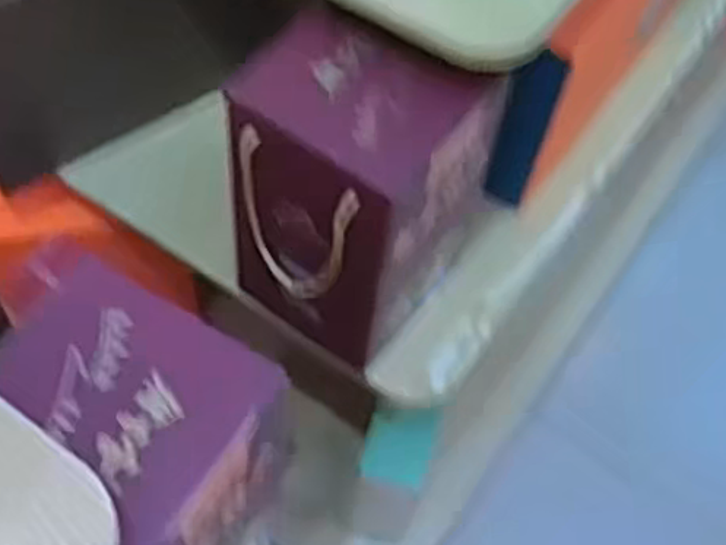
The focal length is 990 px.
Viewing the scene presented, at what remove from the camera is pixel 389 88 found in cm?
77.8

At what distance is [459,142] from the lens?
79.4 centimetres

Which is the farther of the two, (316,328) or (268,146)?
(316,328)

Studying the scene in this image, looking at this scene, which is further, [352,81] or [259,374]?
[352,81]

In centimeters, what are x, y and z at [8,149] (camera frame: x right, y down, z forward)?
(-37.1, -12.8, 101.6)

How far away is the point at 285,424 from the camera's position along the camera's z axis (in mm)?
1284

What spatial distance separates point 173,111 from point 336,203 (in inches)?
13.82

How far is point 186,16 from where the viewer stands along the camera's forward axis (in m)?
0.98

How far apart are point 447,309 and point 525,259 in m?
0.12

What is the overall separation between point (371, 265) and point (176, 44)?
35.6 centimetres

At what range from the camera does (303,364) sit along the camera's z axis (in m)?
1.30

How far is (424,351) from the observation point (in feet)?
3.28

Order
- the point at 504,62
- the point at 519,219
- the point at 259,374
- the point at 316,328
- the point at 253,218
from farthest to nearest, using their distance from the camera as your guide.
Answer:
the point at 519,219
the point at 316,328
the point at 253,218
the point at 504,62
the point at 259,374

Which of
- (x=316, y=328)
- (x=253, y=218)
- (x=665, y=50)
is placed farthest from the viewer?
(x=665, y=50)

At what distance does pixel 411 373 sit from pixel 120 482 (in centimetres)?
44.6

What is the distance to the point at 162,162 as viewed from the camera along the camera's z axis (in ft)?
3.45

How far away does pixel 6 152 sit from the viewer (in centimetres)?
101.6

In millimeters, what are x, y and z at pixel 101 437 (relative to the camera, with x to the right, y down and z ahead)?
(-162, 102, 608)

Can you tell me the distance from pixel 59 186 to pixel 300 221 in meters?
0.40

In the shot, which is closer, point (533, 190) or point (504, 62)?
point (504, 62)

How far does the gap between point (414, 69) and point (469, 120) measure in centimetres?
5.9

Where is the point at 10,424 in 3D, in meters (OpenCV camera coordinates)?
(-0.195, 0.084, 0.540)

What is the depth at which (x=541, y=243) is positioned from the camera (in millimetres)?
1083
